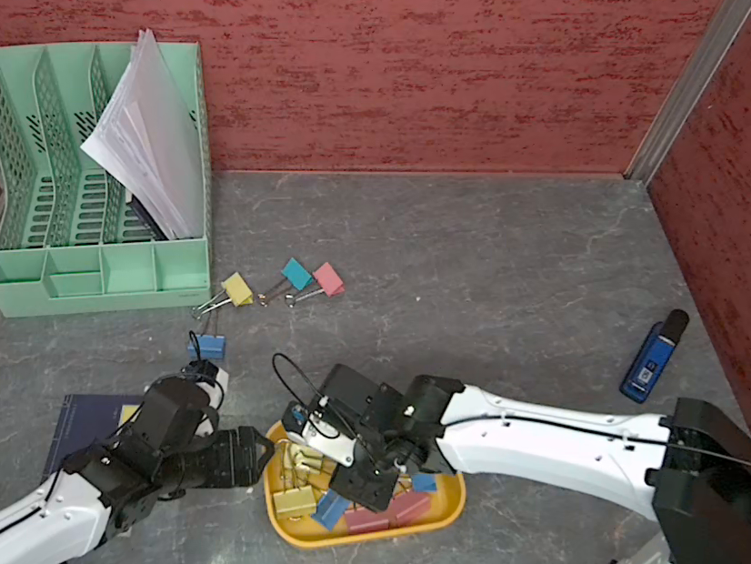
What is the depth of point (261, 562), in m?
0.812
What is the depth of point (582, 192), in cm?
121.7
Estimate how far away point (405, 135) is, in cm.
119.8
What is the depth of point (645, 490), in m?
0.456
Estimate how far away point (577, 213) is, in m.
1.187
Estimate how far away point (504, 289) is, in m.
1.083
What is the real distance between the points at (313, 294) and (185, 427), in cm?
41.3
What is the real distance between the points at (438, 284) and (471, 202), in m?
0.199
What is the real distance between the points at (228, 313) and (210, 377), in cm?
24.3
